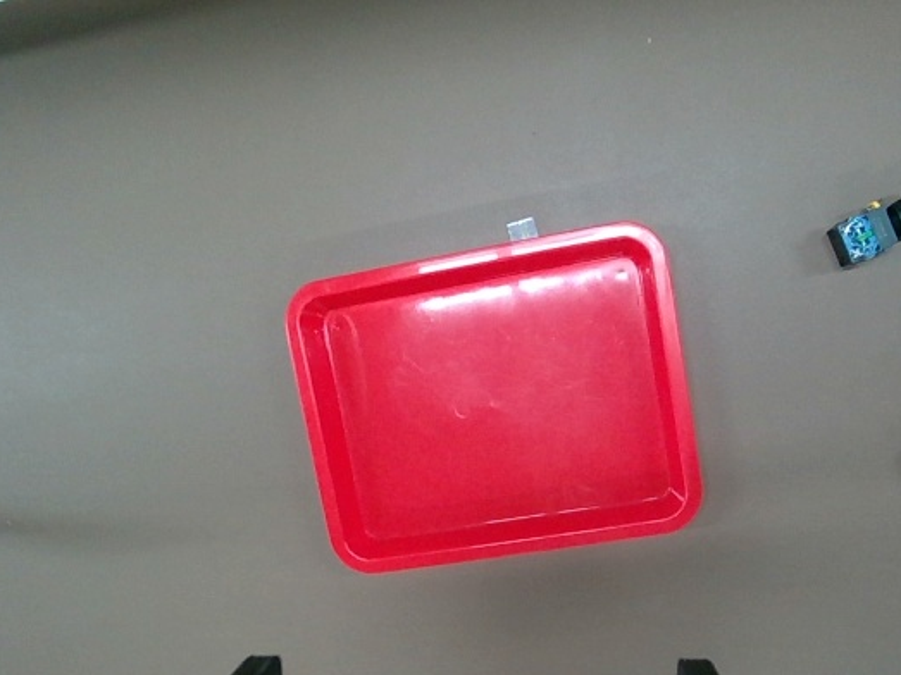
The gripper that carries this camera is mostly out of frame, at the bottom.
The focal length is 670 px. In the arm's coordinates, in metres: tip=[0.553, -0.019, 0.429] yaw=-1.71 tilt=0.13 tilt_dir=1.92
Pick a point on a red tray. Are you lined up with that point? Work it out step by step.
Red tray: pixel (497, 400)
Where the gripper would land: (568, 417)
Offset right in the picture ≈ -0.064 m
Offset up in the picture ≈ 0.016 m
Picture right, in the arm's axes = (cos(yaw), sin(yaw)) = (cos(-1.71), sin(-1.71)) = (-0.139, -0.990)
Picture up, in the arm's axes = (-sin(yaw), cos(yaw)) = (0.990, -0.139)
Move = offset right × picture right + offset up × picture up = -0.064 × (-0.139, -0.990) + 0.016 × (0.990, -0.139) = (0.025, 0.061) m
New position = tip + move = (0.553, -0.019) + (0.025, 0.061) = (0.578, 0.042) m
Distance to move = √(0.025² + 0.061²) = 0.066 m
Lined up (within 0.02 m)? 0.066 ≥ 0.02, so no
